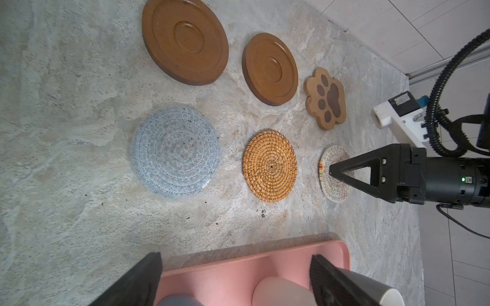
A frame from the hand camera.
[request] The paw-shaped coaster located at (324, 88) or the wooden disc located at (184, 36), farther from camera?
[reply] My answer is the paw-shaped coaster.
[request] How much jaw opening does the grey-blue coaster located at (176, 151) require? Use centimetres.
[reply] My estimate is 10.4cm.
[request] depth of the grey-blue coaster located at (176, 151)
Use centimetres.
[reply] Roughly 20.8cm from the viewpoint.
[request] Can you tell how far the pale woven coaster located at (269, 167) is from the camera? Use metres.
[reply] 0.275m from the camera.
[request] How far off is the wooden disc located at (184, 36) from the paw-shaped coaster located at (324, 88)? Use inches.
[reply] I'd say 10.9in.
